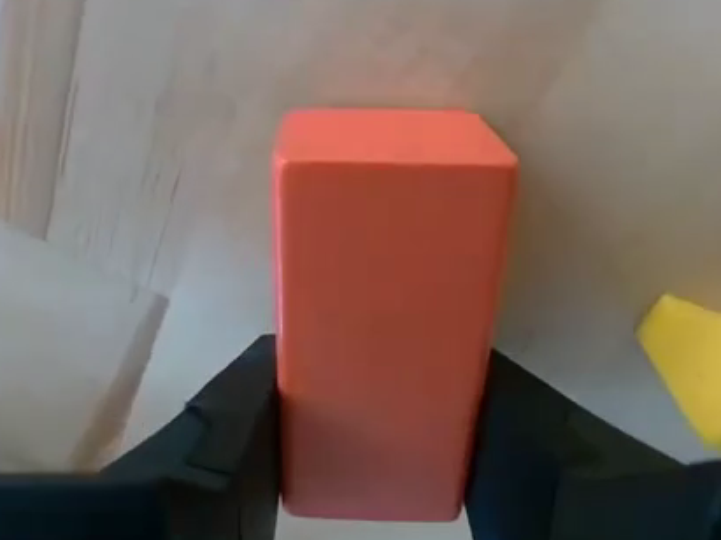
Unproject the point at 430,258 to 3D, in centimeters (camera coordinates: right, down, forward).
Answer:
(0.9, -0.1, 7.4)

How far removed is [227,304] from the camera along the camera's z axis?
0.11 metres

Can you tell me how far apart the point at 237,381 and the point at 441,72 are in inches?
2.27

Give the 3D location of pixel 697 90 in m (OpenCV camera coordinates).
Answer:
(0.051, -0.027, 0.090)

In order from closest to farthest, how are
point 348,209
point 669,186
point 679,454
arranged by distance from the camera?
point 348,209
point 669,186
point 679,454

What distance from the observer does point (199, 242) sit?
4.26 inches

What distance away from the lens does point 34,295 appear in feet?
0.38

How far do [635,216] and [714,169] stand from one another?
0.01 meters

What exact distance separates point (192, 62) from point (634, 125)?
0.07m

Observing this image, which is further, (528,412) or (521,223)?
(521,223)

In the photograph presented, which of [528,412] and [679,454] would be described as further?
[679,454]

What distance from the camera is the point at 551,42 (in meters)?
0.09

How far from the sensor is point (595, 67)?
9.0 cm

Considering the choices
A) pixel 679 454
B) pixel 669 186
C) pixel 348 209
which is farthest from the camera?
pixel 679 454

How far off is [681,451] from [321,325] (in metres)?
0.09

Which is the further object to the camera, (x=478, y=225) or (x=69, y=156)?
(x=69, y=156)

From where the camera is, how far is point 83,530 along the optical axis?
1.34 inches

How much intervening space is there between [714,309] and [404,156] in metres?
0.07

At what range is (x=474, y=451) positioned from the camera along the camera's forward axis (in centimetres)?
8.7

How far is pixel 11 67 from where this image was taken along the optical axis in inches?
3.76

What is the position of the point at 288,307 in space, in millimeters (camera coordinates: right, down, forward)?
(-10, 5, 77)

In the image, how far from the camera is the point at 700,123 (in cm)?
9.3

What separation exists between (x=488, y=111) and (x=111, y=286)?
81 millimetres
